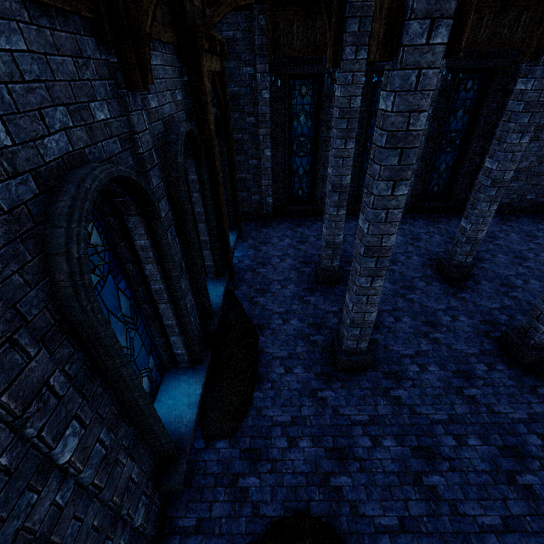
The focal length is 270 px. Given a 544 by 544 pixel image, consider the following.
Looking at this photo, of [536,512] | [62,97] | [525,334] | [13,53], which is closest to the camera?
[13,53]

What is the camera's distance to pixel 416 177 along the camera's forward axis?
11641mm

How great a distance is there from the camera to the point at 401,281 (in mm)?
8602

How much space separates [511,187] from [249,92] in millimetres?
11592

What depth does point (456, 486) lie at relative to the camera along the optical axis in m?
4.34

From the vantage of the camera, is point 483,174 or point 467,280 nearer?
point 483,174

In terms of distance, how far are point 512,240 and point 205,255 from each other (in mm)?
11471

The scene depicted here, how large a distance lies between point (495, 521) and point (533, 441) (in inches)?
68.0

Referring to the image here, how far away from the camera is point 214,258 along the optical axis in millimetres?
7633

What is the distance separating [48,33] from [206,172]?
407cm

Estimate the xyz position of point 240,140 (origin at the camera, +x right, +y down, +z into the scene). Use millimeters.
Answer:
(-1212, -5130, 10625)

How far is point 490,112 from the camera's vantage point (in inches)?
403

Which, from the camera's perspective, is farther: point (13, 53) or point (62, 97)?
point (62, 97)

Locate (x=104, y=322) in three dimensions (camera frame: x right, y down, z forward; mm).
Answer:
(-1509, 457, 2457)

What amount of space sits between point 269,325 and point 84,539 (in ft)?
16.7

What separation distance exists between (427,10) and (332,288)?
6520mm

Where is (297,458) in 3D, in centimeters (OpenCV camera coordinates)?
(45, 323, 471)

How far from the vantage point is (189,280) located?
571 cm

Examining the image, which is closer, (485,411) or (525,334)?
(485,411)

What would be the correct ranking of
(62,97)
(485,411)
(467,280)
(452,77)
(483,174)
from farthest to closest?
1. (452,77)
2. (467,280)
3. (483,174)
4. (485,411)
5. (62,97)

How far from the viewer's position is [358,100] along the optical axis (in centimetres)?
577

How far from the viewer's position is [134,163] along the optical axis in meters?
3.59

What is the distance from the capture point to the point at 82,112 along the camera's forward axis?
2.63m
